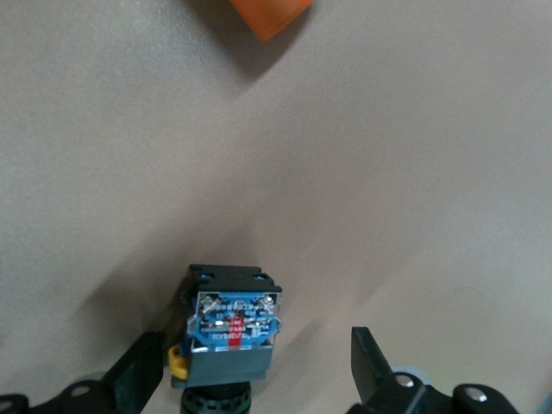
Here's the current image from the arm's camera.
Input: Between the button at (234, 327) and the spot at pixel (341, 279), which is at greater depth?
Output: spot at pixel (341, 279)
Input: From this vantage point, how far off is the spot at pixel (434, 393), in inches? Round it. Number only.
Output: 4
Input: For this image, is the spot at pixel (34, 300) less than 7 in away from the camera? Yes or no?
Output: yes
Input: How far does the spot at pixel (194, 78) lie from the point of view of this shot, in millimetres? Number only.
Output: 128
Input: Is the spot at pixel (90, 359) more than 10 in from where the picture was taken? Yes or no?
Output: no
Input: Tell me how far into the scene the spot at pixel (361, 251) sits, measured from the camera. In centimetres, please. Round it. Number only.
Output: 17
